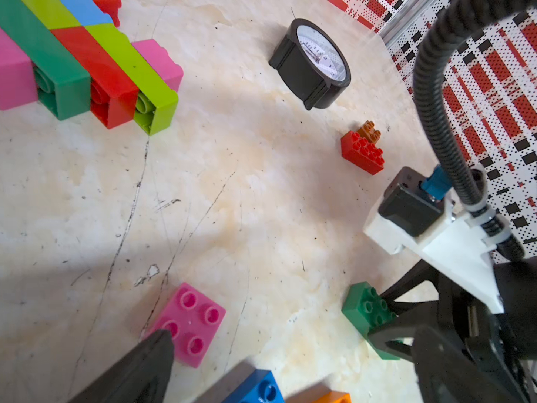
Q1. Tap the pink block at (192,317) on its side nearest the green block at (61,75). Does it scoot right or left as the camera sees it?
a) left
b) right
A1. b

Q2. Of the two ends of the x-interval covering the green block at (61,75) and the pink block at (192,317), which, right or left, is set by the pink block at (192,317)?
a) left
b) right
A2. b

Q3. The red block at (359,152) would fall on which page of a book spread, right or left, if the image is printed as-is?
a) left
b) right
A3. b

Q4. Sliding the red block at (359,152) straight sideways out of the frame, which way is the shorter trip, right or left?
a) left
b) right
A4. b

